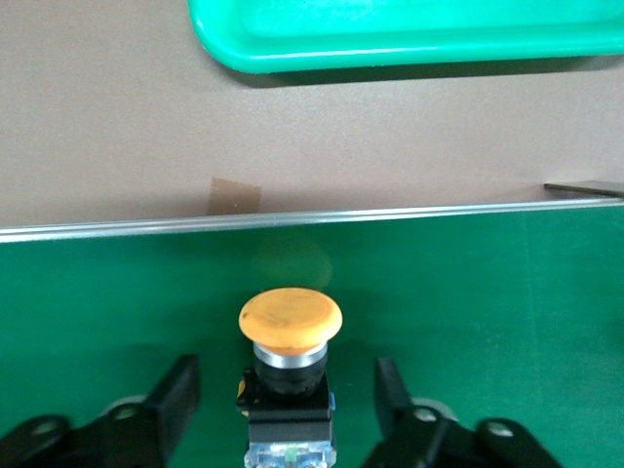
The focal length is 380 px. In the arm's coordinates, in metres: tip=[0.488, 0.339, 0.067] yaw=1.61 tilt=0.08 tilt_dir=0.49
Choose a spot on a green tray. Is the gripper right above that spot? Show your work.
Green tray: at (256, 36)
Spot straight below the gripper: (289, 373)
Gap right in the picture ≈ -0.015 m
Gap up in the picture ≈ 0.156 m
Picture right, in the arm's axes = (cos(yaw), sin(yaw)) = (cos(1.61), sin(1.61)) = (-0.039, 0.999)
Picture up, in the arm's axes = (-sin(yaw), cos(yaw)) = (-0.999, -0.039)
Move = gap right × picture right + gap up × picture up = -0.015 × (-0.039, 0.999) + 0.156 × (-0.999, -0.039) = (-0.155, -0.021) m
Target = tip + move = (0.488, 0.339) + (-0.155, -0.021) = (0.333, 0.318) m
Distance to move = √((-0.155)² + (-0.021)²) = 0.156 m
Lined up (within 0.02 m)? 0.156 ≥ 0.02, so no
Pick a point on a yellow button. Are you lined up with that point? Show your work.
Yellow button: at (289, 321)
Spot straight below the gripper: (289, 373)
Gap right in the picture ≈ 0.000 m
Gap up in the picture ≈ 0.034 m
Picture right, in the arm's axes = (cos(yaw), sin(yaw)) = (cos(1.61), sin(1.61)) = (-0.039, 0.999)
Picture up, in the arm's axes = (-sin(yaw), cos(yaw)) = (-0.999, -0.039)
Move = gap right × picture right + gap up × picture up = 0.000 × (-0.039, 0.999) + 0.034 × (-0.999, -0.039) = (-0.034, -0.001) m
Target = tip + move = (0.488, 0.339) + (-0.034, -0.001) = (0.454, 0.338) m
Distance to move = √((-0.034)² + (-0.001)²) = 0.034 m
Lined up (within 0.02 m)? 0.034 ≥ 0.02, so no
